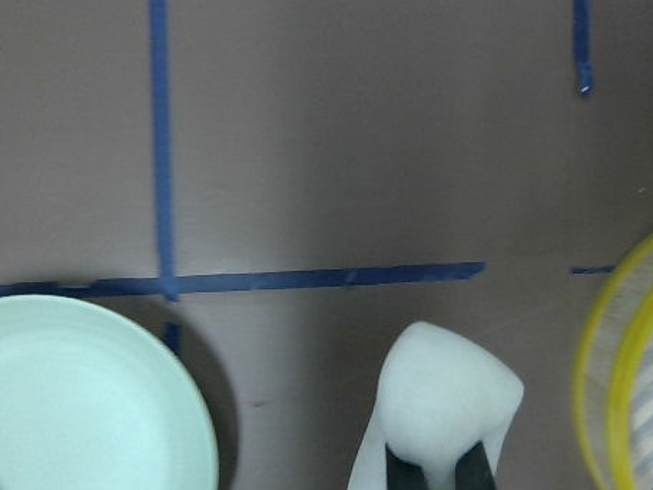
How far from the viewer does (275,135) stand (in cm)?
38.8

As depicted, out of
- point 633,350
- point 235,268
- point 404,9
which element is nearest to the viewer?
point 633,350

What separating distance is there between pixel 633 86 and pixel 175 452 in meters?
0.343

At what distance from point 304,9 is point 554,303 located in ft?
0.735

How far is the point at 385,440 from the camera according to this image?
15.4cm

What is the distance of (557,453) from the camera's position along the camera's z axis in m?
0.403

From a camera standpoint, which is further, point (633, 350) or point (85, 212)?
point (85, 212)

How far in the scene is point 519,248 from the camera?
1.269 ft

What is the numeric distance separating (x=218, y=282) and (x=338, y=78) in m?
0.138

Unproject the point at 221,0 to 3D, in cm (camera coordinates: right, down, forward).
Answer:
(-5.8, -13.6, 38.0)

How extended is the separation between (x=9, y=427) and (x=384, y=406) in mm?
330

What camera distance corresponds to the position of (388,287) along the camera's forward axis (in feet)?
1.292

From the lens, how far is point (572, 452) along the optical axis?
0.402 m

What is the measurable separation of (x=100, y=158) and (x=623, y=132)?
30.2 cm

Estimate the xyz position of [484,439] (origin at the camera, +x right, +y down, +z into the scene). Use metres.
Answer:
(0.036, 0.045, 0.151)

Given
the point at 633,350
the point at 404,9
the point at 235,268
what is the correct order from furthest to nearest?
the point at 235,268 → the point at 404,9 → the point at 633,350

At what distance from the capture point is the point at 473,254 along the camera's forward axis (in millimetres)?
389

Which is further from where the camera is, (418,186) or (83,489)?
(83,489)

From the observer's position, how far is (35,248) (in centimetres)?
40.3

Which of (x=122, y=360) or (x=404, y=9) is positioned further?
(x=122, y=360)

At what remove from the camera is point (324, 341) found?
401 millimetres

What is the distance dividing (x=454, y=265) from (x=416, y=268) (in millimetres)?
23

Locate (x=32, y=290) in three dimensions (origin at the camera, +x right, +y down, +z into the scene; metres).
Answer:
(-0.171, 0.026, 0.407)
